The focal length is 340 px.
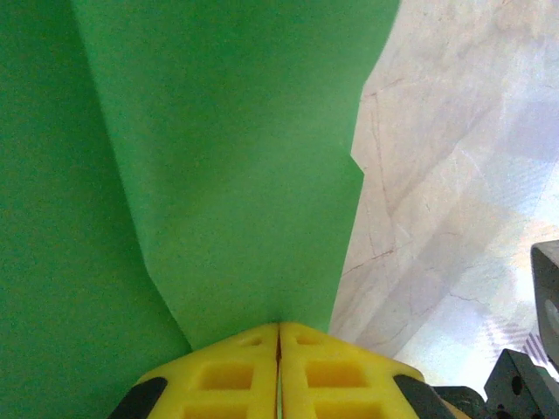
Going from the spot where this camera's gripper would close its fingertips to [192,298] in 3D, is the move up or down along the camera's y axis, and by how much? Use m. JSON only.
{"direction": "up", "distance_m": 0.018}

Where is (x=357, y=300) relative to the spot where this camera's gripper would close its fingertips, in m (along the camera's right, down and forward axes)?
(0.028, -0.004, 0.025)

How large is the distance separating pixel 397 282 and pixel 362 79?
85mm

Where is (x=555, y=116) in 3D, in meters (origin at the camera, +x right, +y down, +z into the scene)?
(0.160, -0.054, 0.193)

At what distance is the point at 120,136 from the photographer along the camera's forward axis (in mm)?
50

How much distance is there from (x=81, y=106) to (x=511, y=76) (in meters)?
0.154

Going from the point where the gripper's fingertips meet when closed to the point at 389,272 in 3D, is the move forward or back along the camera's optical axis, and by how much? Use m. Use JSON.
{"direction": "forward", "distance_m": 0.033}

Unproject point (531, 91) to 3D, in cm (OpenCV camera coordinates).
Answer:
(11.7, -5.4, 15.4)

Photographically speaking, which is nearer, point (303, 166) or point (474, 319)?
point (303, 166)

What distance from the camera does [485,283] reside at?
0.223m

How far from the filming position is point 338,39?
0.070 m

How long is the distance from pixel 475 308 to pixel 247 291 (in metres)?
0.213

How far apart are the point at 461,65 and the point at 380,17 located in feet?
0.155

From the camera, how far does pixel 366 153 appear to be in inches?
3.60

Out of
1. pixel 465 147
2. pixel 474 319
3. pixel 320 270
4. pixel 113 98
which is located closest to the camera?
pixel 113 98

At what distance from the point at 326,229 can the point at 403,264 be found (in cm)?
5.8

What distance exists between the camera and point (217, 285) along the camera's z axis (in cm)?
7.2

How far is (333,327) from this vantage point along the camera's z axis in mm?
114

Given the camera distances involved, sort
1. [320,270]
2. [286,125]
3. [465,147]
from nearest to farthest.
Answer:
[286,125] → [320,270] → [465,147]

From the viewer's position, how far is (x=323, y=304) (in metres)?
0.100

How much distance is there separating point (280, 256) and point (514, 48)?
122 mm

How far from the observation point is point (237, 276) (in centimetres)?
7.5

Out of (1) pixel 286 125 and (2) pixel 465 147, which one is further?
(2) pixel 465 147

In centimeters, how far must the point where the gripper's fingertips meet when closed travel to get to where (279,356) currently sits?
2.0

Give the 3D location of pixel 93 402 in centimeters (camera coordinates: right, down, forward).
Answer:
(-3.3, 3.5, 6.2)

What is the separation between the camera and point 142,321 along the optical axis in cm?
6.3

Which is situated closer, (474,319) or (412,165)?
(412,165)
